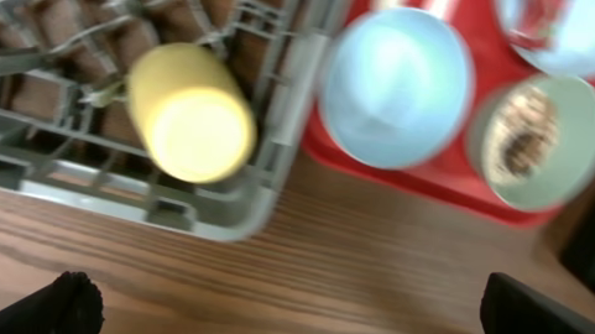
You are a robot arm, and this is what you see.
<question>State the lateral offset of the red tray at x=445, y=179 with respect to the gripper tips. A rough figure will do. Reply in plain English.</question>
<answer>It's 15 cm to the right.</answer>
<question>Where is the pale blue bowl at x=398, y=83 left-right relative to the gripper fingers, and how far? A rough figure will do. Reply in plain English.</question>
<answer>Best guess: 9 cm to the right.</answer>
<question>How far ahead along the tool axis is the pale blue bowl at x=398, y=83 from the TCP? A rough figure will do. Reply in plain English.</question>
<answer>Approximately 26 cm.</answer>
<question>Please report the distance between the lens and the red tray at x=445, y=179. A rough figure will do. Reply in plain English.</question>
<answer>It's 38 cm away.</answer>
